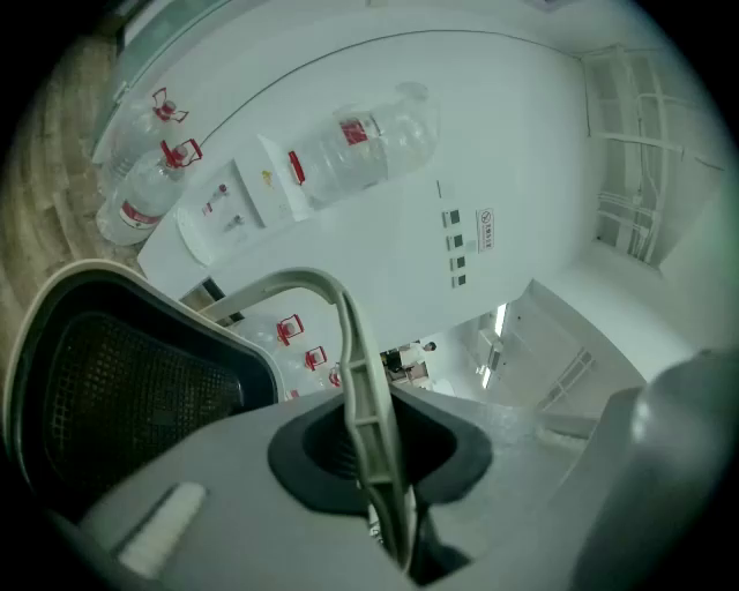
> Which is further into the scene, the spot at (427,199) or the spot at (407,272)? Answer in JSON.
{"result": "spot at (407,272)"}
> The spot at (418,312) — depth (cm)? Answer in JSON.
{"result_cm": 103.1}
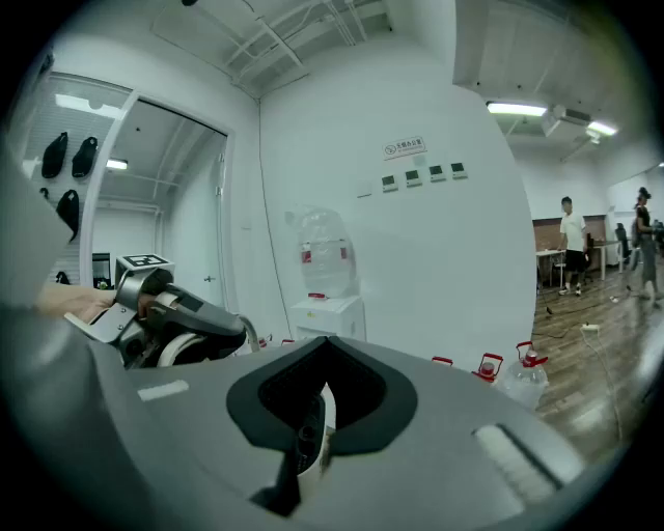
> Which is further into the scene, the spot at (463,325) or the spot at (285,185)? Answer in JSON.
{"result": "spot at (285,185)"}
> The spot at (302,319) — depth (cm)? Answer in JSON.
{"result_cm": 69.5}
